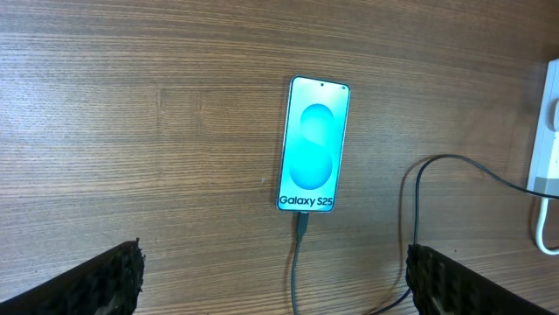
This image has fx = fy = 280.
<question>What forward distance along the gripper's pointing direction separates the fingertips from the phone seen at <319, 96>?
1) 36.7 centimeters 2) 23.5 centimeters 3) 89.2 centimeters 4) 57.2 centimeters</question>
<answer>2</answer>
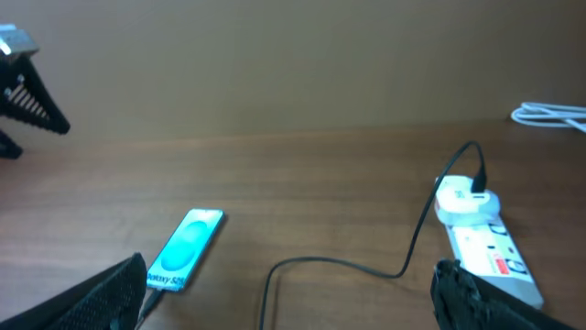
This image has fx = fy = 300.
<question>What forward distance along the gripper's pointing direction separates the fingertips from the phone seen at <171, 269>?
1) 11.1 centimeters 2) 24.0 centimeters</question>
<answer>2</answer>
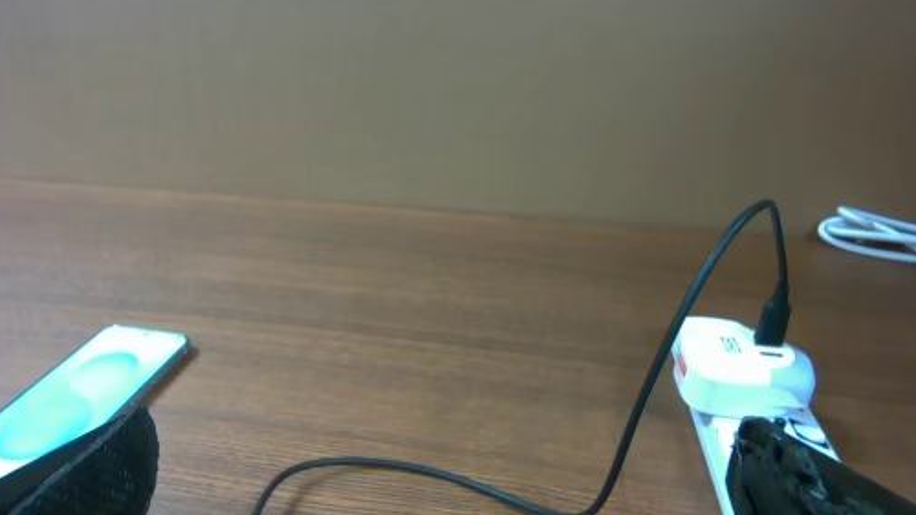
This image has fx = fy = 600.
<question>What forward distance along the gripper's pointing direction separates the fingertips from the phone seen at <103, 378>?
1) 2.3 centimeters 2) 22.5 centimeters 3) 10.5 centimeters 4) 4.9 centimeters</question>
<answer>2</answer>
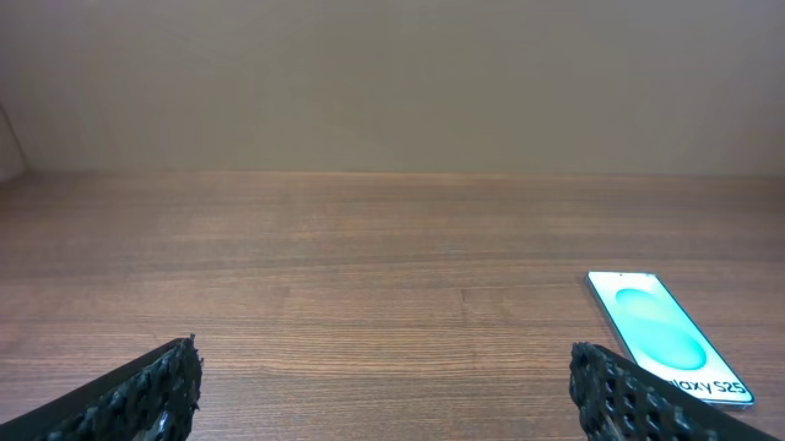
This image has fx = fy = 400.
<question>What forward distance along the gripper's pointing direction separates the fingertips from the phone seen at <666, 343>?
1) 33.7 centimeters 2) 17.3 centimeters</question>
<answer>2</answer>
